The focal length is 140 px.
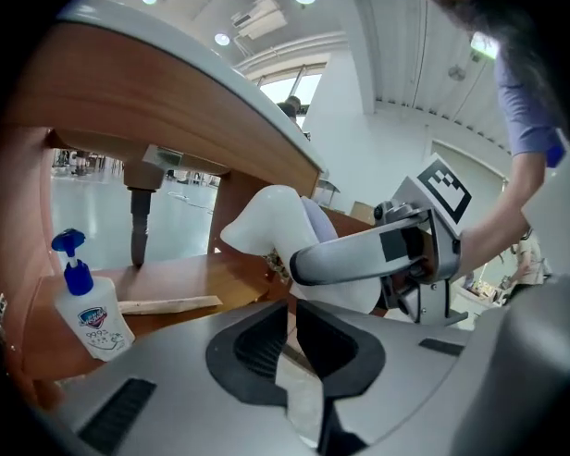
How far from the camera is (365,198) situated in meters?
2.06

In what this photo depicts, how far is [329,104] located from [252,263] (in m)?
3.34

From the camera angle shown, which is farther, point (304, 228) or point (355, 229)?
point (355, 229)

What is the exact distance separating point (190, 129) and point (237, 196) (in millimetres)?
387

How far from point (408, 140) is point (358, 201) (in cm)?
138.4

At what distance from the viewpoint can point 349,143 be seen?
6.979 ft

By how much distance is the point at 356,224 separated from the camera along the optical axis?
0.26 meters

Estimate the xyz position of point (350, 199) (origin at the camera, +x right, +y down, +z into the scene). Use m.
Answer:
(1.093, -0.488, 2.194)

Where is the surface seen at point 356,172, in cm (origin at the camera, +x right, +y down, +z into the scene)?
(119.9, -94.4, 210.9)

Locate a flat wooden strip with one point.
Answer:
(167,305)

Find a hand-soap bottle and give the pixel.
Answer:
(91, 311)

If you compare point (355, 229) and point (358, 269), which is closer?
point (358, 269)

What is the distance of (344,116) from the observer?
2105 millimetres

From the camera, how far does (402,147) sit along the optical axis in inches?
65.85

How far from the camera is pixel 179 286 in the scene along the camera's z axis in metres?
0.26

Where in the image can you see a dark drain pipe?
(138,222)

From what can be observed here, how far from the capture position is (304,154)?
22.9 cm

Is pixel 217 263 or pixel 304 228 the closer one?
pixel 304 228

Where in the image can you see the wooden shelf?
(195, 274)

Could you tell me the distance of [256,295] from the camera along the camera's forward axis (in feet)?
1.06

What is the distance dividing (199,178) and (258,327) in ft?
16.22
